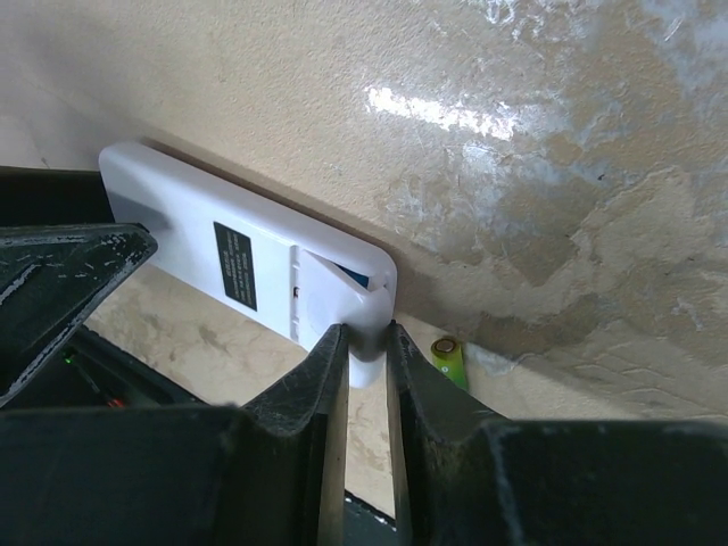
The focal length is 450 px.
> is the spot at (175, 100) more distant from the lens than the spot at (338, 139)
yes
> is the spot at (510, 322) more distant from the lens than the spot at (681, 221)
yes
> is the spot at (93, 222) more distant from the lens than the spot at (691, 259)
yes
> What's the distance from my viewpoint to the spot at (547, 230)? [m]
0.119 m
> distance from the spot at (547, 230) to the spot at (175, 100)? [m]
0.143 m
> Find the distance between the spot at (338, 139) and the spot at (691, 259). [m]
0.101 m
